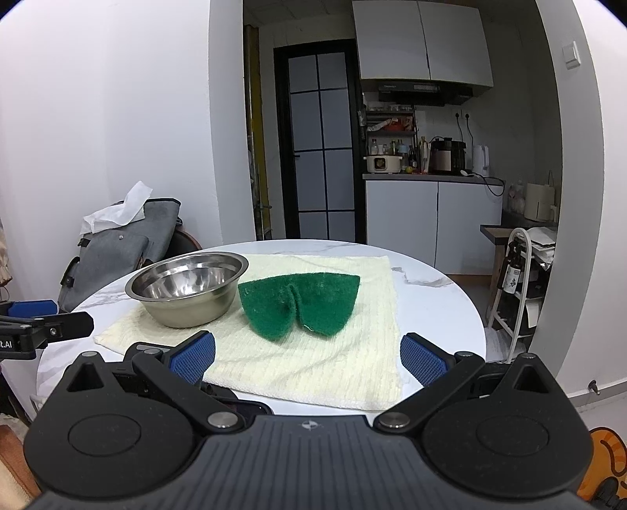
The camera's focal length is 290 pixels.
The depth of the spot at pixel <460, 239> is one thousand seven hundred fifty-eight millimetres.
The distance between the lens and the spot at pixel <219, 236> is eight hundred two millimetres.
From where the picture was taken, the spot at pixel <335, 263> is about four hundred fifty-nine millimetres away.
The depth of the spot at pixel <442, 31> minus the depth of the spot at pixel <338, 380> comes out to one thousand one hundred forty-seven millimetres.
